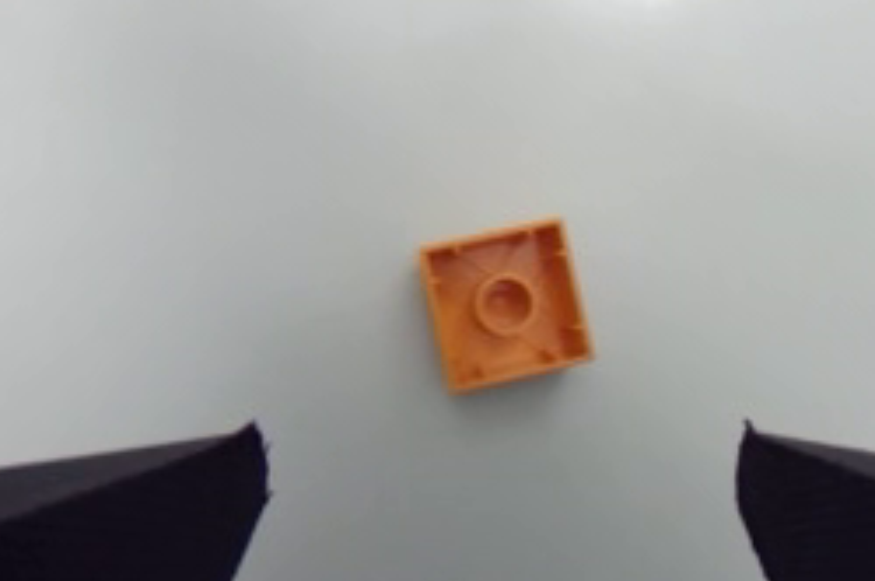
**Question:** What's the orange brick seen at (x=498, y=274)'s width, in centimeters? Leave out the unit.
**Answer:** 3.2

